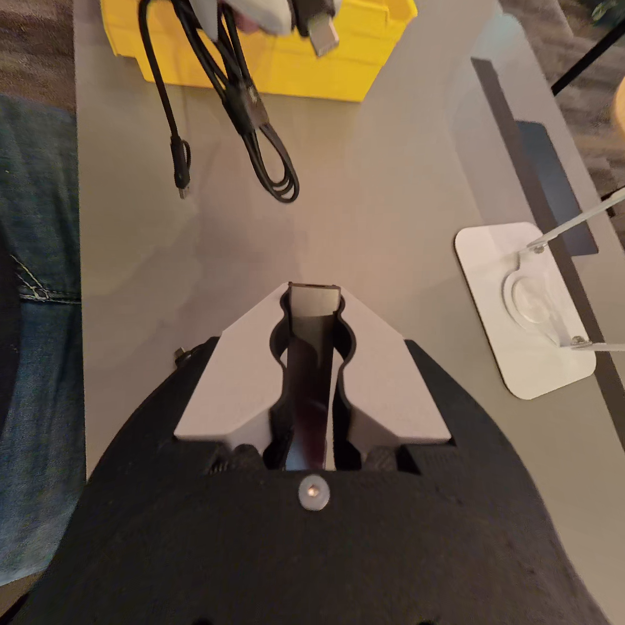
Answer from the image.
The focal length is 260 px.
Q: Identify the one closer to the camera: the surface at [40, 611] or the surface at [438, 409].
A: surface at [40, 611]
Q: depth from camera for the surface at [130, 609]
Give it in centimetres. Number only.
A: 4
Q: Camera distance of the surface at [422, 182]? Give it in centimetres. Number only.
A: 36
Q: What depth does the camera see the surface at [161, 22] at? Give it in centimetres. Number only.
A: 24
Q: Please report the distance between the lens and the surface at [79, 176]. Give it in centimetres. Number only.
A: 24
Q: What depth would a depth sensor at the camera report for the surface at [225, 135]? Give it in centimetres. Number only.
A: 29
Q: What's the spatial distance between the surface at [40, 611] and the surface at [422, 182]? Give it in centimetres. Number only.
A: 43
